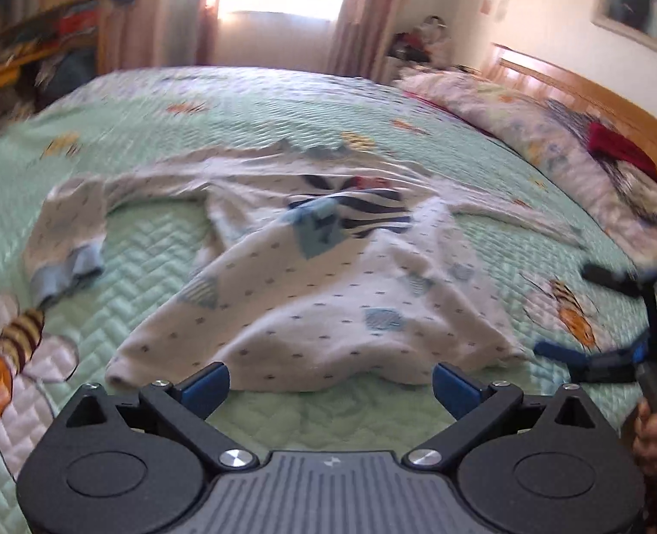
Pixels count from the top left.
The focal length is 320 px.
### What's the depth to pixel (210, 114)?
(A) 3669 mm
(B) 608 mm
(C) 2015 mm
(D) 1107 mm
(B) 608 mm

### Quick one: depth of pixel (424, 453)?
(A) 37 mm
(B) 97 mm
(C) 23 mm
(D) 60 mm
(D) 60 mm

### How far is pixel (310, 449) from me, looking through this camera?
(A) 77 mm
(B) 36 mm
(C) 165 mm
(D) 17 mm
(C) 165 mm

### What's the camera depth reading for pixel (145, 119)?
(A) 1284 mm
(B) 838 mm
(C) 546 mm
(D) 356 mm
(C) 546 mm

